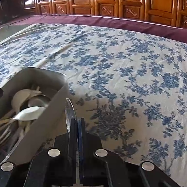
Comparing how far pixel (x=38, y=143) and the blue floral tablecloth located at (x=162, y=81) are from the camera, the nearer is pixel (x=38, y=143).
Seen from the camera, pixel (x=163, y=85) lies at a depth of 13 in.
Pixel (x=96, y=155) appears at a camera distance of 3 in.
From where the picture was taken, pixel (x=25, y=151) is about 7 in away.
